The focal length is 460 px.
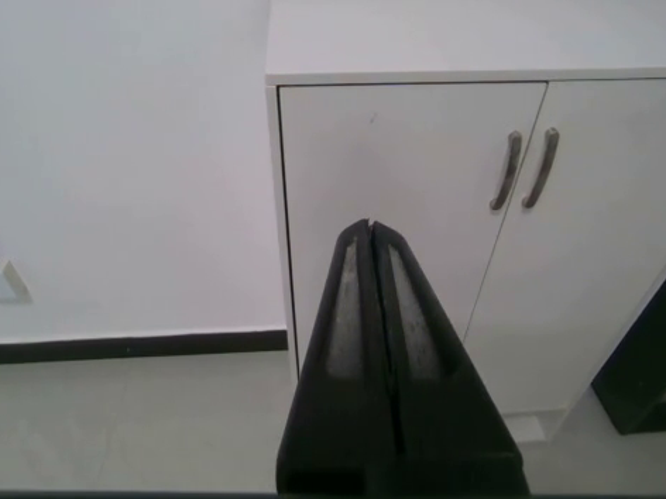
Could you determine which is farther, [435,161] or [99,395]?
[99,395]

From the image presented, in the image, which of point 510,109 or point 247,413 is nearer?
point 510,109

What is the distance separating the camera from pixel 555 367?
0.836 metres

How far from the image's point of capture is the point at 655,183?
1.864ft

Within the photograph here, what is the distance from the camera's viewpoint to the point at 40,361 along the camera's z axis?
1.167 meters

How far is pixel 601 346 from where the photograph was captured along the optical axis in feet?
2.611

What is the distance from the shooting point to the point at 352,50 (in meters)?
0.479

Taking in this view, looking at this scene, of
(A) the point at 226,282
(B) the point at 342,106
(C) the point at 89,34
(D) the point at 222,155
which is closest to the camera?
(B) the point at 342,106

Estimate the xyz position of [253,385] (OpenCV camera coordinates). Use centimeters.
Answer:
(-19.9, 33.8, 113.8)

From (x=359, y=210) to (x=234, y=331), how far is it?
2.336 ft

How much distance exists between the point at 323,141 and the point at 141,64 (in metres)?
0.420

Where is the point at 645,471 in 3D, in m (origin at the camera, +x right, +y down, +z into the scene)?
(0.703, 0.501, 1.022)

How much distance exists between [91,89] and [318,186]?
1.560 ft

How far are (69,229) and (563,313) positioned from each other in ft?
3.036

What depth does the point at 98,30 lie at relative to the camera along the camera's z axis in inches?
27.18

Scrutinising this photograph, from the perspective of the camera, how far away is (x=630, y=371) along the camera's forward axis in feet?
3.329

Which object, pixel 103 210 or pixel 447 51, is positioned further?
pixel 103 210

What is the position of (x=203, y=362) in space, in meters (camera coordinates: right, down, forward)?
(-0.332, 0.292, 1.178)

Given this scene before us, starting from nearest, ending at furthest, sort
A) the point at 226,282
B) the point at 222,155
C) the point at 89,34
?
the point at 89,34 < the point at 222,155 < the point at 226,282

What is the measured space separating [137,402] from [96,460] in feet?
0.479

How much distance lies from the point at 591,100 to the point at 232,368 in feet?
3.217

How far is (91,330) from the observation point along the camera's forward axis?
112.3cm

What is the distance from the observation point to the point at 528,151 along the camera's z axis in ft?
1.710
